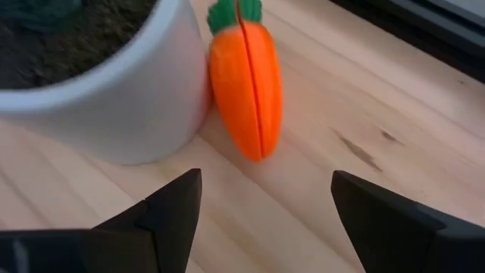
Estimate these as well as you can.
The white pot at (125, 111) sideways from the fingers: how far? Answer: 5.1cm to the left.
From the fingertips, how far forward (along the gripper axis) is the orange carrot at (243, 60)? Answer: About 2.8cm.
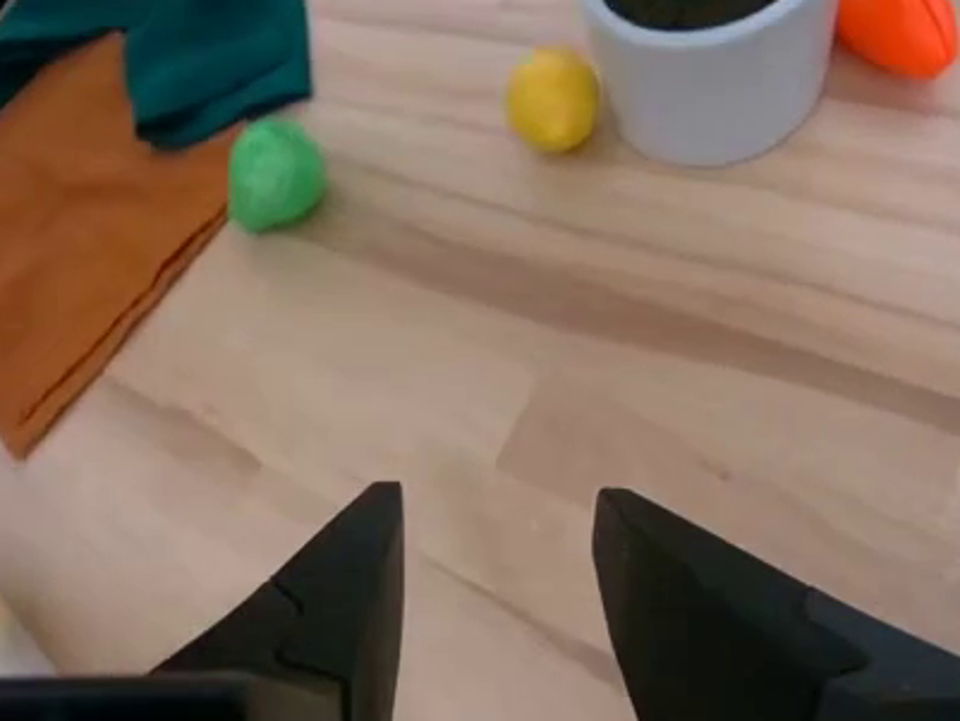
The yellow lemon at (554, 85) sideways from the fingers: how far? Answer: 5.2cm to the right.
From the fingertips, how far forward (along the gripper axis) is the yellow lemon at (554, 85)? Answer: About 27.6cm.
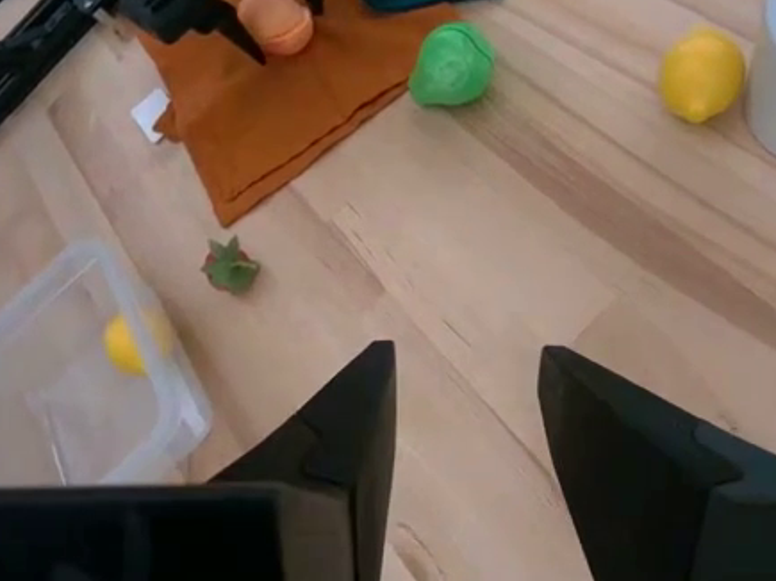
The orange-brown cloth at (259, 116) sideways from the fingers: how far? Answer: 12.5cm to the left.
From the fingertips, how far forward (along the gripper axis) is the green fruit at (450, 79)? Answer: About 29.0cm.
